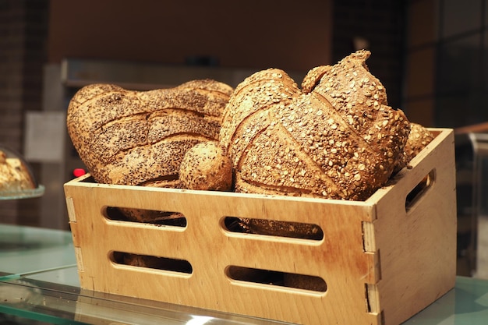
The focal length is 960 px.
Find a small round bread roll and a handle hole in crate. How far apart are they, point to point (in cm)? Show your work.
Small round bread roll: at (206, 167), depth: about 118.6 cm
Handle hole in crate: at (277, 278), depth: about 121.7 cm
Gap in the image plane: about 16.6 cm
Depth gap = 121.7 - 118.6 = 3.1 cm
Straight-line distance = sqrt(gap in the image plane^2 + depth gap^2) = sqrt(16.6^2 + 3.1^2) = 16.9 cm
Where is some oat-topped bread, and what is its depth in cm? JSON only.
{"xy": [315, 132], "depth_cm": 112.3}
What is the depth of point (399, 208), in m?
1.112
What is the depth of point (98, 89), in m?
1.425
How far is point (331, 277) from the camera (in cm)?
109.1
